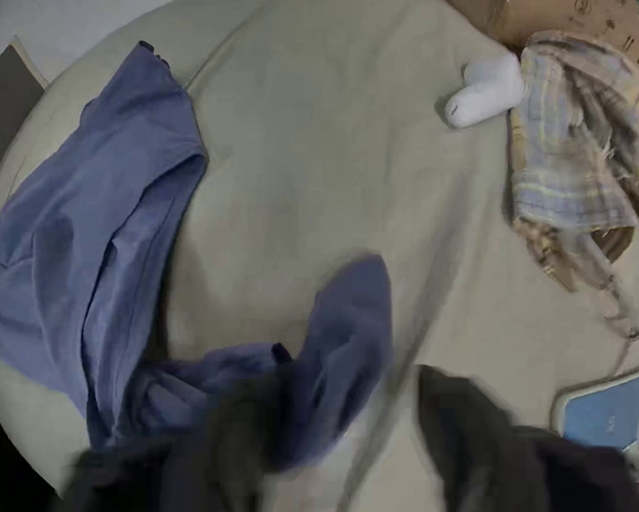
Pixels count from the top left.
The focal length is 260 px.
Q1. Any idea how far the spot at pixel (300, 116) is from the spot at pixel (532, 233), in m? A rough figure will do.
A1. It comes to 0.21 m.

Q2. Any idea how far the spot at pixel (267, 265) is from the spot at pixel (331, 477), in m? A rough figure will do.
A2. It comes to 0.14 m.

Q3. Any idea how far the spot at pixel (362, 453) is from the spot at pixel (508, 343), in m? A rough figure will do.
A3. It comes to 0.12 m.

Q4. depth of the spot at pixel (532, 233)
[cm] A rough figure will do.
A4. 15 cm or so.

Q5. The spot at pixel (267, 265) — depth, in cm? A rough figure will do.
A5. 16 cm from the camera.

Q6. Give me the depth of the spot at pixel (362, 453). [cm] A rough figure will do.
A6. Roughly 12 cm.

